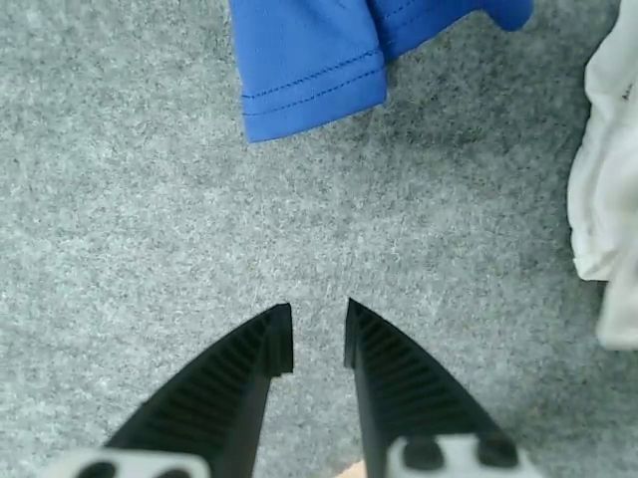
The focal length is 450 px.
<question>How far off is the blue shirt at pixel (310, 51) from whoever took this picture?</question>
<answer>The depth is 15.8cm.</answer>
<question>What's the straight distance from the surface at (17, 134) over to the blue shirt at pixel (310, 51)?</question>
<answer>approx 12.9cm</answer>
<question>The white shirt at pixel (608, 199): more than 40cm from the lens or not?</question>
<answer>no</answer>
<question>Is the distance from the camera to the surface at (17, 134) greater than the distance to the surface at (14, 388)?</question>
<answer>no</answer>
